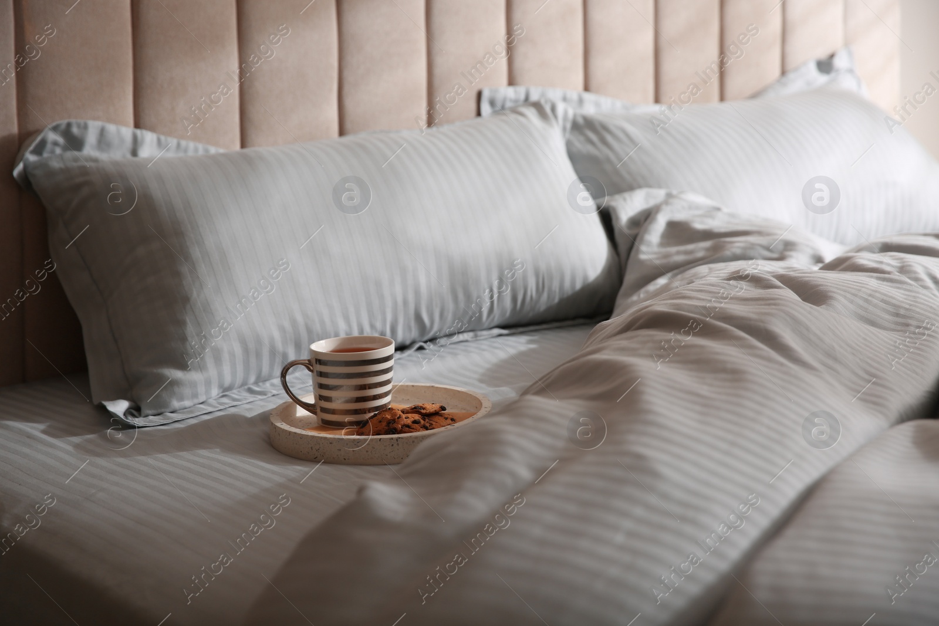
What's the distance to the speckled terrazzo tray near <372, 447> from the camera position? Tell me briefly.

It's roughly 1055 mm from the lens.

What's the distance to the white pillow near <305, 249> from the camera position? Tell me briefly.

It's roughly 1298 mm from the lens.

What's the distance to the striped mug from the camera position? Tell me briefly.

It's roughly 1097 mm from the lens.

Looking at this picture, how long is the speckled terrazzo tray near <372, 447>? Tell me briefly.

Around 210 mm, longest side.

Not the length, the width: how wide is the striped mug? Tell me briefly.

About 87 mm.

